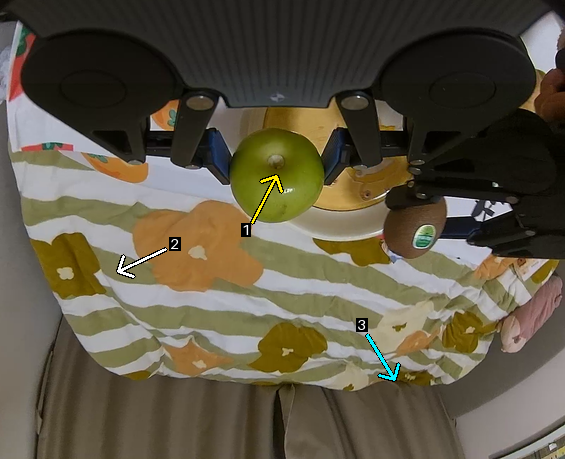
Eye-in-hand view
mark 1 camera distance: 0.12 m
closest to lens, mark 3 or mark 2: mark 2
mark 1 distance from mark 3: 1.58 m
